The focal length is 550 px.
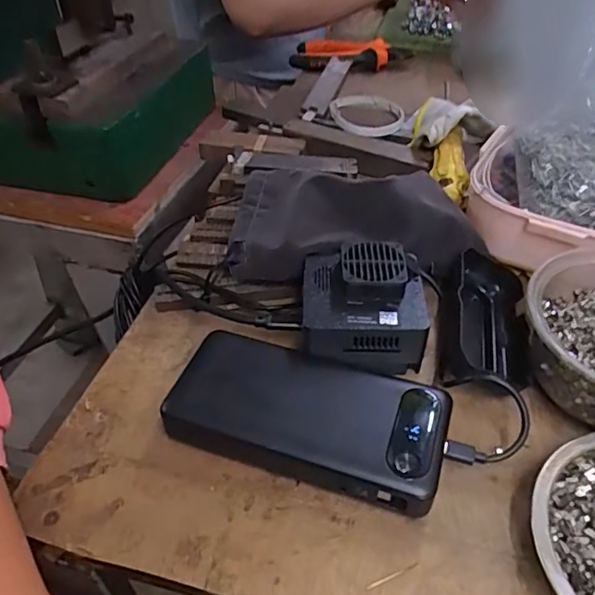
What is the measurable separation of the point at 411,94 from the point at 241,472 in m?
0.539

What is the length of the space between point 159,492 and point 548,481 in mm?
201

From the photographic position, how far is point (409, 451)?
28.2 cm

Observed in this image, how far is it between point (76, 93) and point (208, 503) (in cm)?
41.2

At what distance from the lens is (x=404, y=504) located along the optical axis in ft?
0.892

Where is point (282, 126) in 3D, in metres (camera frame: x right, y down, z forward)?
(-0.014, -0.166, 0.529)

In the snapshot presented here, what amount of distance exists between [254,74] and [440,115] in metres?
0.504

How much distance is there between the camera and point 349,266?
34.0 centimetres

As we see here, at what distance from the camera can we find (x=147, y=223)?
538mm

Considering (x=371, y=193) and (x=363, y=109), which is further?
(x=363, y=109)

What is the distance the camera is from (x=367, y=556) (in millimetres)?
268

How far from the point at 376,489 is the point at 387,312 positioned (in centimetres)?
10.3

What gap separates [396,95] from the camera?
0.666 m

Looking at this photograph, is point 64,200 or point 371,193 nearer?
point 371,193

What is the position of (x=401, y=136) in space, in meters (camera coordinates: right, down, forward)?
(0.102, -0.158, 0.536)

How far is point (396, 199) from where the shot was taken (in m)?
0.373

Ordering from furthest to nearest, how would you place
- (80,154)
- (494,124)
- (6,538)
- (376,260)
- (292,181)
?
(80,154)
(494,124)
(292,181)
(376,260)
(6,538)

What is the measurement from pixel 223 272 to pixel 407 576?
22.9cm

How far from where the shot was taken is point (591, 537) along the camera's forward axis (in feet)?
0.821

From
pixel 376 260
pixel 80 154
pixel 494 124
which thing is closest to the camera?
pixel 376 260

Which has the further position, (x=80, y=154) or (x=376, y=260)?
(x=80, y=154)

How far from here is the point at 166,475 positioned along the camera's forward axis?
302mm

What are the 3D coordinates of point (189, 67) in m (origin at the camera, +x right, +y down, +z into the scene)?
(-0.121, -0.257, 0.609)
